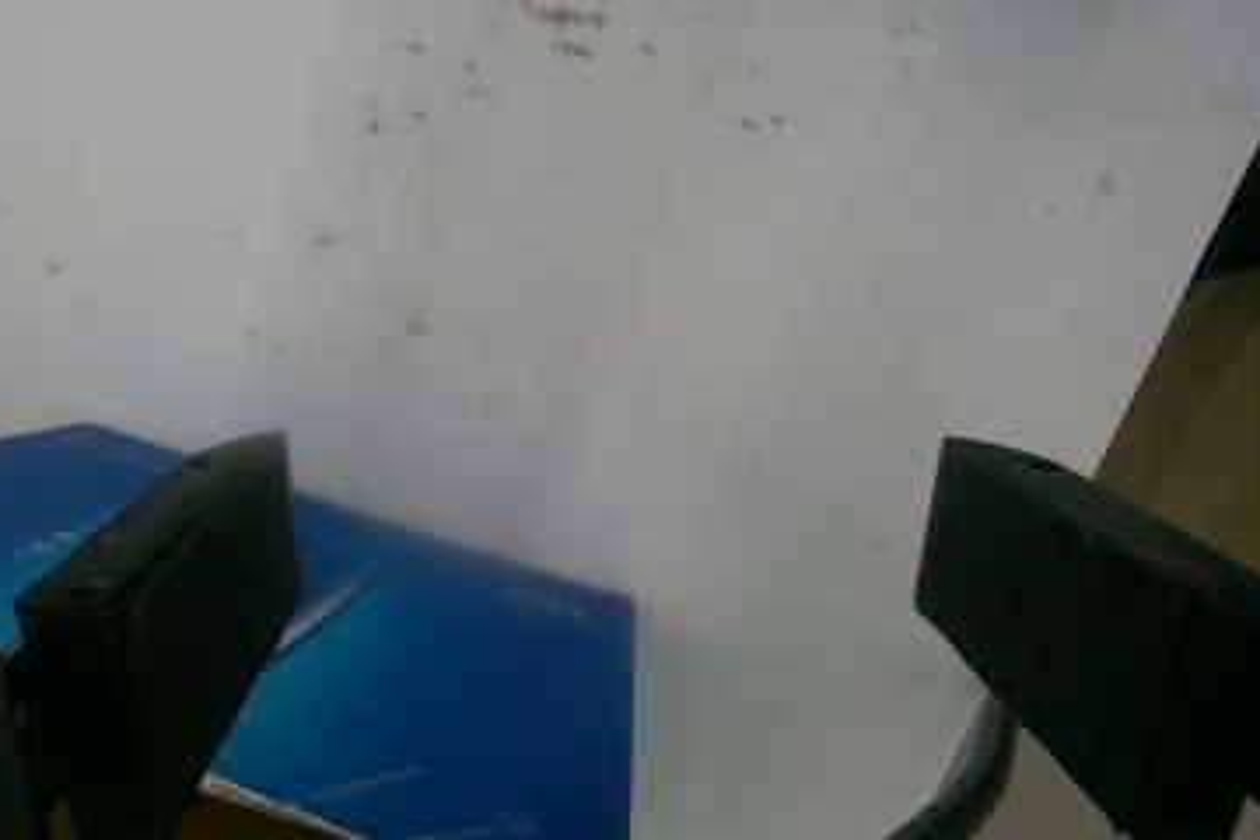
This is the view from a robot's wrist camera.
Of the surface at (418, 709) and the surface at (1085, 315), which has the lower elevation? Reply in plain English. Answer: The surface at (1085, 315) is lower.
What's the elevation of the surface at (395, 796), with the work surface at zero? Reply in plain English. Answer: Its height is 14.7 cm.
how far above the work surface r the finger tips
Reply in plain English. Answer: I'd estimate 18.0 cm.
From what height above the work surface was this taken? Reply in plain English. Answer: The camera is at 29.1 cm.
